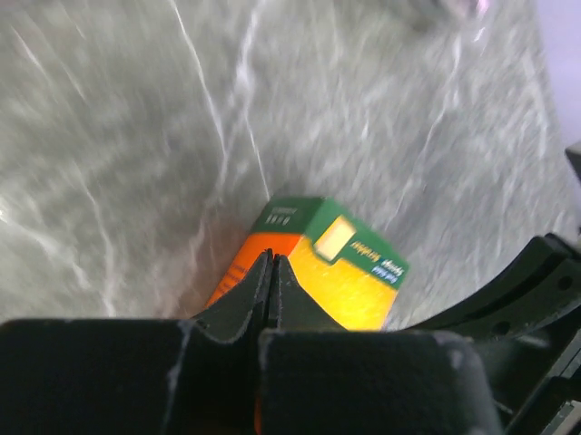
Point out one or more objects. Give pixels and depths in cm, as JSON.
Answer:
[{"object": "orange pack", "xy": [349, 281], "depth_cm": 18.9}]

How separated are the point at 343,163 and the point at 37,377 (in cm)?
24.7

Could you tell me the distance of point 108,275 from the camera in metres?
0.185

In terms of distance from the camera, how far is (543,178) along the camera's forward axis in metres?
0.440

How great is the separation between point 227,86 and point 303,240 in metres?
0.106

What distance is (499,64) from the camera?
36.4cm

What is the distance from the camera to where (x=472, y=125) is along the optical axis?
1.139 feet

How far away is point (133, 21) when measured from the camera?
0.180 meters

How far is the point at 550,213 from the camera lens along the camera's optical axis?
460mm

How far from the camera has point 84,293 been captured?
18.0cm

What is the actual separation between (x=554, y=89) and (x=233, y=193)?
446 millimetres

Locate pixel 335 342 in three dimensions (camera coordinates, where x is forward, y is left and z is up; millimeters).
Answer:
(33, -4, -11)

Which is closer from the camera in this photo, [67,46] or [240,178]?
[67,46]

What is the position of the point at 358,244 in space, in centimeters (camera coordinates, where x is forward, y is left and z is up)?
(19.1, -3.7, -1.3)

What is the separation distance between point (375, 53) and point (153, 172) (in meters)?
0.190

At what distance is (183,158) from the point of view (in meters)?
0.201

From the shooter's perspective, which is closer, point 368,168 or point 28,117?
point 28,117

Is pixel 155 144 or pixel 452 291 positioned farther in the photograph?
pixel 452 291
